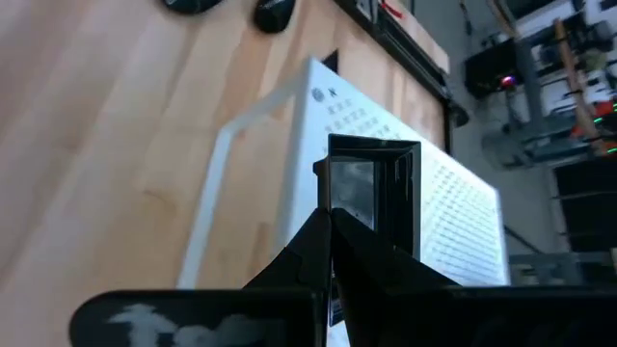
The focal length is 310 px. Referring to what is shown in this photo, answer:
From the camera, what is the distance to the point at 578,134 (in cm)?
284.1

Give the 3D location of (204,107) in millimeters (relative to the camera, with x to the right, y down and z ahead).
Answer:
(-108, -68, 332)

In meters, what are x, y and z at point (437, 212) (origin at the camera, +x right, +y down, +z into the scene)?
(0.121, 0.038, 0.292)

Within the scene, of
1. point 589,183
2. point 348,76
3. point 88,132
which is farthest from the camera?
point 589,183

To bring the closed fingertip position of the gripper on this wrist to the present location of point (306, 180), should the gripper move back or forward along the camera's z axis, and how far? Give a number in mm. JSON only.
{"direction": "forward", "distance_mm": 84}

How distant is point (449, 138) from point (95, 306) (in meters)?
0.743

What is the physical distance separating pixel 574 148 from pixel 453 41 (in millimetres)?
1561

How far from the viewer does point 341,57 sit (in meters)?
0.513

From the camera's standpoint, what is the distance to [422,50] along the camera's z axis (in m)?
0.694

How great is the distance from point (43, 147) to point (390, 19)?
595 mm

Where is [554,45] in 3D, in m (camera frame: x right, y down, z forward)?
(2.449, -1.241, 3.077)

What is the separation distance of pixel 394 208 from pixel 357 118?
120mm

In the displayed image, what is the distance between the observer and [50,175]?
23.4cm

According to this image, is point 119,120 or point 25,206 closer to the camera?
point 25,206

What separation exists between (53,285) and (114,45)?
8.16 inches

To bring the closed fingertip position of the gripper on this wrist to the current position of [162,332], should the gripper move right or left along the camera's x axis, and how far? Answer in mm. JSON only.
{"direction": "left", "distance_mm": 26}

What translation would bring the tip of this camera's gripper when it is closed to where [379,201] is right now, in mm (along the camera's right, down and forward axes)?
(22, -5, 33)

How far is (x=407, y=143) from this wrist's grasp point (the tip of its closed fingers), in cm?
4.7

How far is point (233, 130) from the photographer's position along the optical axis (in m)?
0.333

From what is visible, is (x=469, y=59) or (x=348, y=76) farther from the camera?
(x=469, y=59)

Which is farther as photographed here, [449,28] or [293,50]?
[449,28]

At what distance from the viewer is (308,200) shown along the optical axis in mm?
191

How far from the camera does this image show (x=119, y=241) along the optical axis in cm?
25.3

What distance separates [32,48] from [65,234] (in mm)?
149

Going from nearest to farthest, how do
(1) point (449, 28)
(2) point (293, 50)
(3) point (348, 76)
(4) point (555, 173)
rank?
1. (2) point (293, 50)
2. (3) point (348, 76)
3. (1) point (449, 28)
4. (4) point (555, 173)

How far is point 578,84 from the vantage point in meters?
2.754

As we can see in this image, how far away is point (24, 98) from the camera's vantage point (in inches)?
9.26
